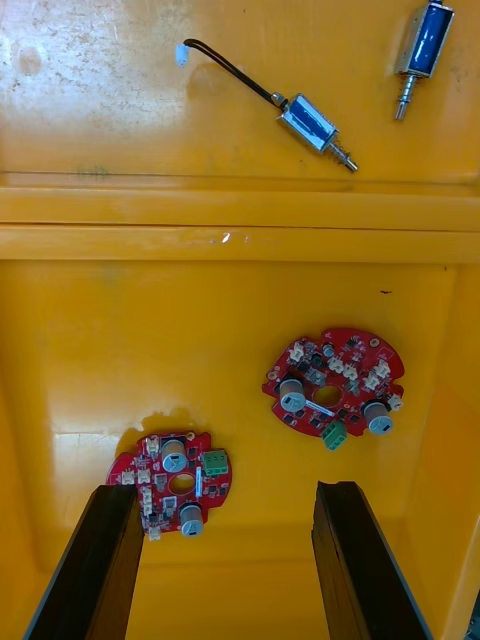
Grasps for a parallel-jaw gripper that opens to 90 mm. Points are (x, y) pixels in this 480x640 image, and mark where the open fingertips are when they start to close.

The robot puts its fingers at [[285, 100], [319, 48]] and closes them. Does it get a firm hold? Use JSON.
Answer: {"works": false, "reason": "finger_hits_object"}

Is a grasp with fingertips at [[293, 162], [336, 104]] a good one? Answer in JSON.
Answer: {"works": true}

